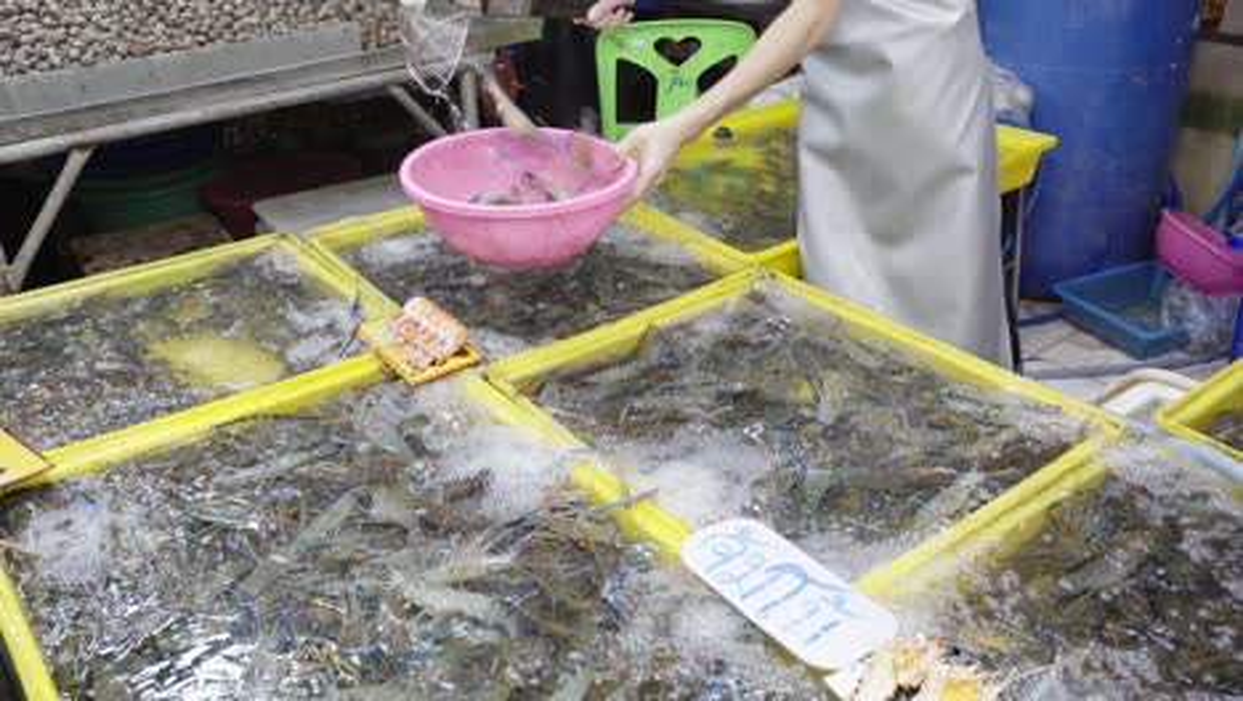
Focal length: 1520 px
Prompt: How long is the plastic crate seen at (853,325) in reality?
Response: ~0.93 m

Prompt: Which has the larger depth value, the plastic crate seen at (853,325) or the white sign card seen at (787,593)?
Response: The plastic crate

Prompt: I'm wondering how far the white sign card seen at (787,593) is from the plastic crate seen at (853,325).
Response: ~0.60 m

